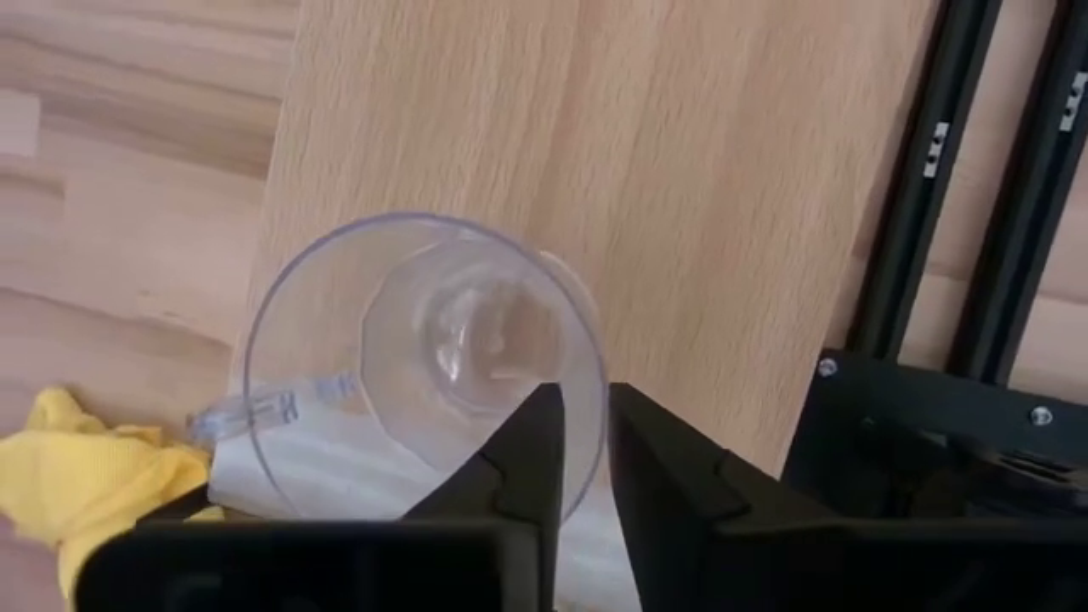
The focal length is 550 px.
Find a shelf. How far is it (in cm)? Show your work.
Pixel: (682, 203)
Endpoints: (291, 63), (860, 238)
Size in the image = sqrt((860 - 291)^2 + (238 - 63)^2) = 595 px
True size: about 19.6 cm
Depth = focal length * true size / size in the image = 550 * 19.6 / 595 = 18.1 cm
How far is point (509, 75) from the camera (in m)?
0.178
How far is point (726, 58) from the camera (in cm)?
16.9
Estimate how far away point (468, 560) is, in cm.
3.5
